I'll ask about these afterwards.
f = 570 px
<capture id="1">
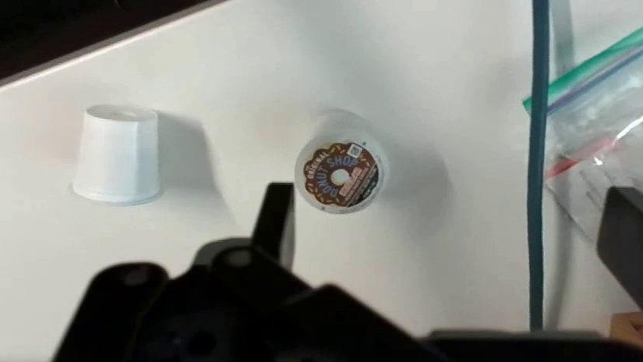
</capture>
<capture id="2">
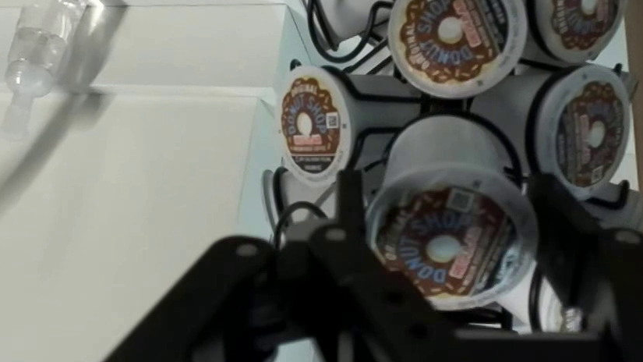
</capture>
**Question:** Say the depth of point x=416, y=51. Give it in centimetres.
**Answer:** 20.8 centimetres, roughly.

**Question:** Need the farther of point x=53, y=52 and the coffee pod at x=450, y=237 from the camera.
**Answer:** That would be point x=53, y=52.

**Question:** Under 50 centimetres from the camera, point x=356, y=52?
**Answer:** yes

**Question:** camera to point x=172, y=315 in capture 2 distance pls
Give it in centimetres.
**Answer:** 9.9 centimetres.

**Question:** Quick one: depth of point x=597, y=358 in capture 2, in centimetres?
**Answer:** The depth is 9.2 centimetres.

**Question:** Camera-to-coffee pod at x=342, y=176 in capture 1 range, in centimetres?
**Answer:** It's 29.0 centimetres away.

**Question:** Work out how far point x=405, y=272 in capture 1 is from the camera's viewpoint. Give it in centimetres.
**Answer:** 38.3 centimetres from the camera.

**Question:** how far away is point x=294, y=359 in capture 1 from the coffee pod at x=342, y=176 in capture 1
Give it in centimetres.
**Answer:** Roughly 19.7 centimetres.

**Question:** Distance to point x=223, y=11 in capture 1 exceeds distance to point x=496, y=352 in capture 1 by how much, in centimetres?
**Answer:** 20.7 centimetres.

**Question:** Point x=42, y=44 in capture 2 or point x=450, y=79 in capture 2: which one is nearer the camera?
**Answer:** Closer: point x=450, y=79 in capture 2

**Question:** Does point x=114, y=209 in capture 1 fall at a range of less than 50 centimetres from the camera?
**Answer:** yes

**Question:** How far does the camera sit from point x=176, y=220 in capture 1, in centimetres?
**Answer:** Estimated at 36.1 centimetres.

